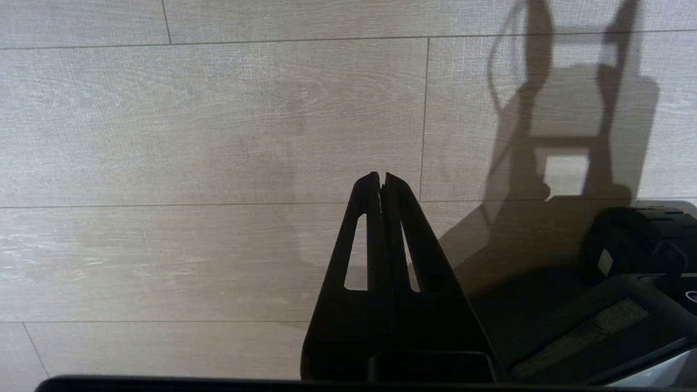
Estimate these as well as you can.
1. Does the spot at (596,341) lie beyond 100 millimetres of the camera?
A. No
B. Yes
B
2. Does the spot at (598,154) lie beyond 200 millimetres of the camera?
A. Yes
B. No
A
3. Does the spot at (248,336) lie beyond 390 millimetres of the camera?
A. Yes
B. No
A
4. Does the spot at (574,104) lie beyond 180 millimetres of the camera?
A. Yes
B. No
A
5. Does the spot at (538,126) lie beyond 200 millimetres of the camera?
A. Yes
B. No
A
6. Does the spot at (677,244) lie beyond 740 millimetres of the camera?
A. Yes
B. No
B
